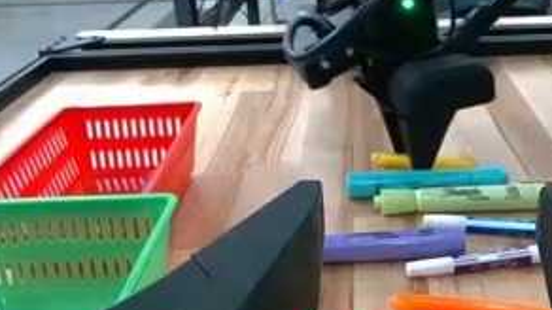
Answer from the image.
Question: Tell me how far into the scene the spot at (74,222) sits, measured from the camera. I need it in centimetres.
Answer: 38.0 cm

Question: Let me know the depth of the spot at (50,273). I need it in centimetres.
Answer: 39.5 cm

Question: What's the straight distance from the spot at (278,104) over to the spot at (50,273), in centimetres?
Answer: 31.0 cm

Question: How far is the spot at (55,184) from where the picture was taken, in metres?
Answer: 0.501 m

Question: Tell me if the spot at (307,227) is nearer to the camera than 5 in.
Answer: yes

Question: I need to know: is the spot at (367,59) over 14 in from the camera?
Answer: yes

